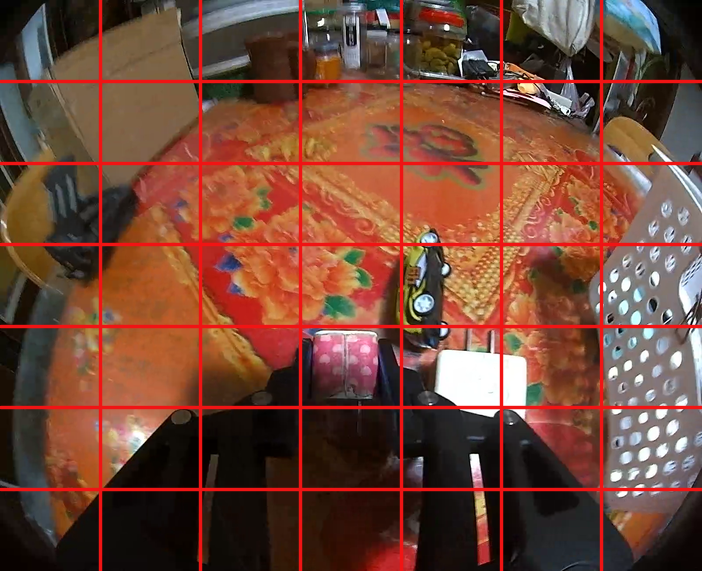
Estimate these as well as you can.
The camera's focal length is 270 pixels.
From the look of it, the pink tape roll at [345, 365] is 10.2 cm from the camera.
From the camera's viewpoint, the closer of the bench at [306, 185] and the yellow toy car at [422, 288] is the yellow toy car.
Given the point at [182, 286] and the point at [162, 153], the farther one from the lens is the point at [162, 153].
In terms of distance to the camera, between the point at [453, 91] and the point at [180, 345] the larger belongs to the point at [453, 91].
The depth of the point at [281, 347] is 14.4 cm.
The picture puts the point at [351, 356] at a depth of 10.4 cm.
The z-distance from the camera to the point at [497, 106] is 33.8 cm.
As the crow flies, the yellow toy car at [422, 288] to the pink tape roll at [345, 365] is 5.0 cm.
